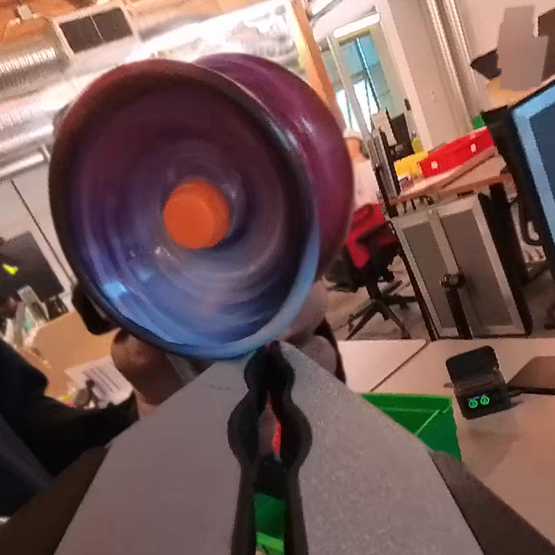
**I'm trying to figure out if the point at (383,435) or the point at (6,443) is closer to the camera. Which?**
The point at (383,435) is in front.

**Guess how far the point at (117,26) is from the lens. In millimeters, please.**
5226 mm.

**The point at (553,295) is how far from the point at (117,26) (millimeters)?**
It's about 4132 mm.

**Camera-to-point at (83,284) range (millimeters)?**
About 123 mm from the camera.

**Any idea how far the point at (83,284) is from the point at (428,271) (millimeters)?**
Roughly 1237 mm in a straight line.

